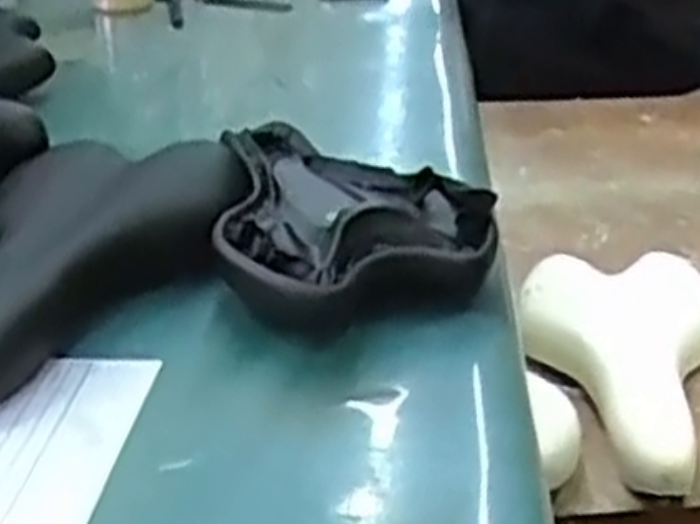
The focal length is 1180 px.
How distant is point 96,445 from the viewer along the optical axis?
0.548 metres

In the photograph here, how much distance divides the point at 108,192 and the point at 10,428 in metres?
0.177

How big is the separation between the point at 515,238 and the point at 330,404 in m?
0.603

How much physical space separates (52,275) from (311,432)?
17.5cm

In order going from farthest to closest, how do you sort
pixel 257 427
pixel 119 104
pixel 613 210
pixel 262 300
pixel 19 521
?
pixel 119 104
pixel 613 210
pixel 262 300
pixel 257 427
pixel 19 521

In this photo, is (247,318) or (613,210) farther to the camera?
(613,210)

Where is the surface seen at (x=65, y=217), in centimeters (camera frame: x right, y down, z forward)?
(-15.7, -2.5, 66.6)

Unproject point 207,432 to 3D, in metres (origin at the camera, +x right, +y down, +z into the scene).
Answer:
(-0.066, 0.079, 0.559)

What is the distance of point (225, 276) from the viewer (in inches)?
25.97

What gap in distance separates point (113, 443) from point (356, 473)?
113mm

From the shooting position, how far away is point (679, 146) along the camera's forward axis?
4.728 feet

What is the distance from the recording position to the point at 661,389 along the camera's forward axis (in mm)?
820

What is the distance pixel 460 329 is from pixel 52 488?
0.218 m

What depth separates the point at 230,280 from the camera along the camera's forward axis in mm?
654

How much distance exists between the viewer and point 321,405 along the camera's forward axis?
22.66 inches

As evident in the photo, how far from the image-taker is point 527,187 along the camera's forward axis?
1.323 meters

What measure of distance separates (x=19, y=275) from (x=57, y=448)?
11.6 centimetres

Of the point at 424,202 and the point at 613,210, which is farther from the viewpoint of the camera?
the point at 613,210

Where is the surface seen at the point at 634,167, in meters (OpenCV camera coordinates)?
(0.335, -0.111, 1.373)

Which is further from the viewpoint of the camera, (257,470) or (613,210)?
(613,210)

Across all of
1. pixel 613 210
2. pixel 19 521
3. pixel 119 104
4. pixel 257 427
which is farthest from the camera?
pixel 119 104

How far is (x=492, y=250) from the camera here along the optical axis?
64.6cm

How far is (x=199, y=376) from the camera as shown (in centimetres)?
60.2
